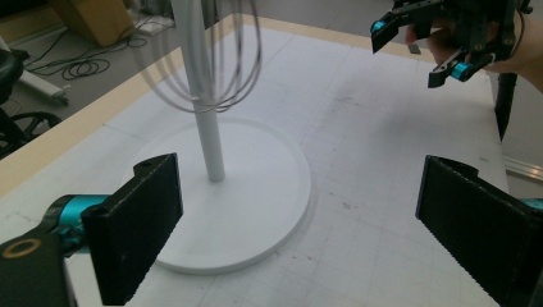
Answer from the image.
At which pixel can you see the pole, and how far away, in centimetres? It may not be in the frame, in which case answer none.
[208, 128], 25 centimeters

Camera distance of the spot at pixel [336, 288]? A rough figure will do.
24 centimeters

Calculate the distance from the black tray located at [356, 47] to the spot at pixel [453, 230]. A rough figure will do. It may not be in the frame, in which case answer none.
none

